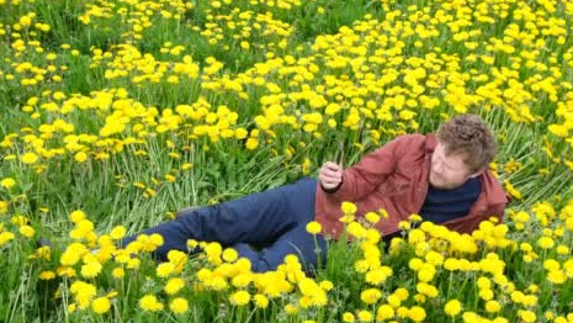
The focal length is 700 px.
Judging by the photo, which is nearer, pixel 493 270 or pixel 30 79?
pixel 493 270

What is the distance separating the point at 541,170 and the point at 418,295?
189 cm

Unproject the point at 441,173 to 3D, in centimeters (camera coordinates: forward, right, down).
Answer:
(341, 76, 6)

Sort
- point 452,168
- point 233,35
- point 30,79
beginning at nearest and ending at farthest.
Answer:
point 452,168
point 30,79
point 233,35

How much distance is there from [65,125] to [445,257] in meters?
2.13

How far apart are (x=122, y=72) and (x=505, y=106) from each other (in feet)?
8.36

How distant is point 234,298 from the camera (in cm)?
266

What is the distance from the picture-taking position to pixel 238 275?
2779mm

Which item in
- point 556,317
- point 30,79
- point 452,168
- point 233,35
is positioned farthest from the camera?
point 233,35

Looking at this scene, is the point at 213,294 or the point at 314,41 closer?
the point at 213,294

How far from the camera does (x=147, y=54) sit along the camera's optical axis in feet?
16.0

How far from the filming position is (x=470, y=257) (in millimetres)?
3245

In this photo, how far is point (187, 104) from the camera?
4.57 metres

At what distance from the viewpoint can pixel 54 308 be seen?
2969 mm

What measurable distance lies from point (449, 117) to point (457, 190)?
1220mm

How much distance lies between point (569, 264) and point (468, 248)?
1.41ft

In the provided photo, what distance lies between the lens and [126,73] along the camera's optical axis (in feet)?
15.1

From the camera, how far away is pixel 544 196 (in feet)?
14.3

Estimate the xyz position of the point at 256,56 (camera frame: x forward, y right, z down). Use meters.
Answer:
(5.46, -0.23, -0.82)

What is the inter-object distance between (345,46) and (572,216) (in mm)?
2351

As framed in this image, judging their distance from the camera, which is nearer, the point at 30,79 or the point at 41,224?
the point at 41,224

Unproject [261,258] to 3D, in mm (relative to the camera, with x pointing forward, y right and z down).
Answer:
(3332, -116, 458)

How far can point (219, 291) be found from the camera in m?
2.84
